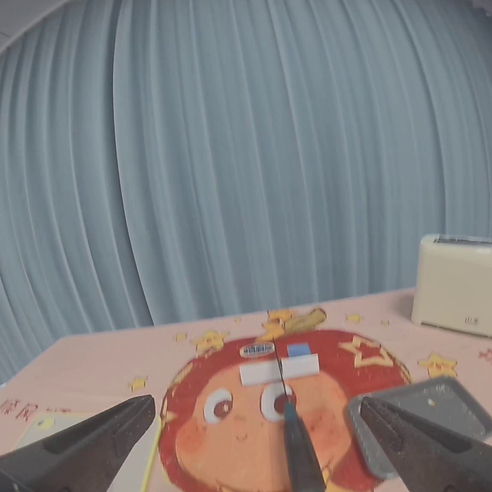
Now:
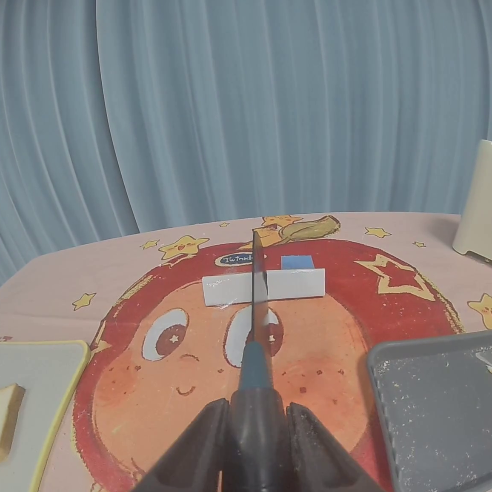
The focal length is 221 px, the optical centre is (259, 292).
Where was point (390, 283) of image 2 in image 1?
[362, 357]
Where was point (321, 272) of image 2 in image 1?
[315, 356]
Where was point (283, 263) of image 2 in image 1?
[289, 352]
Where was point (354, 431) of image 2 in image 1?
[344, 445]
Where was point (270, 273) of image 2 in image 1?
[282, 361]
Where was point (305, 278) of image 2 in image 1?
[305, 362]
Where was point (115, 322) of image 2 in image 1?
[175, 399]
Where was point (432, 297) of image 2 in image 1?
[391, 363]
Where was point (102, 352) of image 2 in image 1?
[172, 420]
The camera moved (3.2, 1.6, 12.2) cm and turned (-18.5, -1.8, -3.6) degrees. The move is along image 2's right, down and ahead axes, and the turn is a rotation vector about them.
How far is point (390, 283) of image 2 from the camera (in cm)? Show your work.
Match in image 1: (362, 357)
Lens distortion: too large to triangulate
Depth by eye ≈ 21.0 cm
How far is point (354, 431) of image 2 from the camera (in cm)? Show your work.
Match in image 1: (344, 445)
Lens distortion: too large to triangulate
Depth by eye ≈ 10.9 cm
